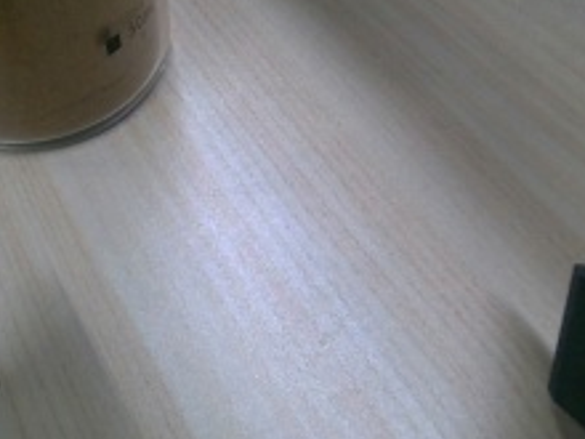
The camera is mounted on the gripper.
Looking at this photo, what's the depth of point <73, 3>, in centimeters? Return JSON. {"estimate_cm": 13.2}
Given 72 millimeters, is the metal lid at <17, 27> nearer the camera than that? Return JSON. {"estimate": false}
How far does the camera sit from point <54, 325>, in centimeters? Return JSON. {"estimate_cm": 13.5}
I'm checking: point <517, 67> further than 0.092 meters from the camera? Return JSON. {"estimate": true}
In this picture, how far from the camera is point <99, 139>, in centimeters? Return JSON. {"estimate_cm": 16.6}
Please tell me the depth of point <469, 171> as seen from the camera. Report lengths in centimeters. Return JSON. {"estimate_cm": 16.9}
